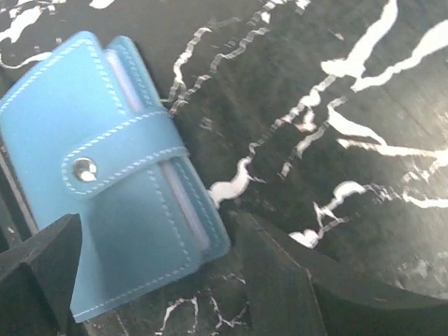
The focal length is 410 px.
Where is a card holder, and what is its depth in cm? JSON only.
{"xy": [96, 150], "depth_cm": 15.6}
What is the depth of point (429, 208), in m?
0.133
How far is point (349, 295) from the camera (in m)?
0.069
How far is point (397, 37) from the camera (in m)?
0.137
